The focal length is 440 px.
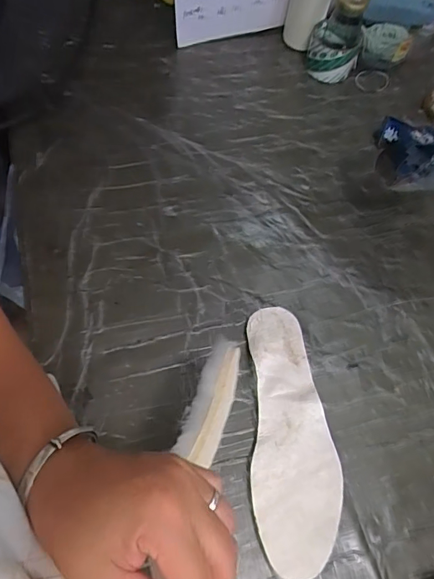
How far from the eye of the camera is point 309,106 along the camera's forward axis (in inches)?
29.15

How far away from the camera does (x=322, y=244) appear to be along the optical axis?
62.2 centimetres

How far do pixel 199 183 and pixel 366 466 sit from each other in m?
0.432

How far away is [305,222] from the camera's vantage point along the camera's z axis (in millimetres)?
626

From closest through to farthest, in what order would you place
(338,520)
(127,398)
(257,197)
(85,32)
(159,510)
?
(159,510)
(338,520)
(127,398)
(257,197)
(85,32)

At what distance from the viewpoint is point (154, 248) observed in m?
0.595

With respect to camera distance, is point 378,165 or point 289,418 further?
point 378,165

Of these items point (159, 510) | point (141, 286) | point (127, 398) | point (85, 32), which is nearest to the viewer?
point (159, 510)

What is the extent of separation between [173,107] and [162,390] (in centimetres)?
45.0

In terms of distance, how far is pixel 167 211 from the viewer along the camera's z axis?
2.057 ft

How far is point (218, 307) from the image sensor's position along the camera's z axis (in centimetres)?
55.9

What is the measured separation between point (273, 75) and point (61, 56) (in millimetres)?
365

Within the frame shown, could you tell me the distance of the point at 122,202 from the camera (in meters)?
0.617

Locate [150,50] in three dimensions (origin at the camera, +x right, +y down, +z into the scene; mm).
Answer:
(-114, -406, 750)

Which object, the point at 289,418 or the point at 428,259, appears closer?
the point at 289,418

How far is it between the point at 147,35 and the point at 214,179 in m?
0.323

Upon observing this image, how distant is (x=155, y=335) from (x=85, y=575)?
0.342 m

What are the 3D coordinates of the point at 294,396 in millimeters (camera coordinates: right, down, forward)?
(88, 123, 506)

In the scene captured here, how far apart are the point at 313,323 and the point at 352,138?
0.318 metres

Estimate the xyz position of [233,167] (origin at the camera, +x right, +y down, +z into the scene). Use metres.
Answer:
(0.025, -0.184, 0.664)

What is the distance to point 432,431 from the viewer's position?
51.6 centimetres

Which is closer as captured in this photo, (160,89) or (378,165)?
(378,165)

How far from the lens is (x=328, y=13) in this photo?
0.720 m
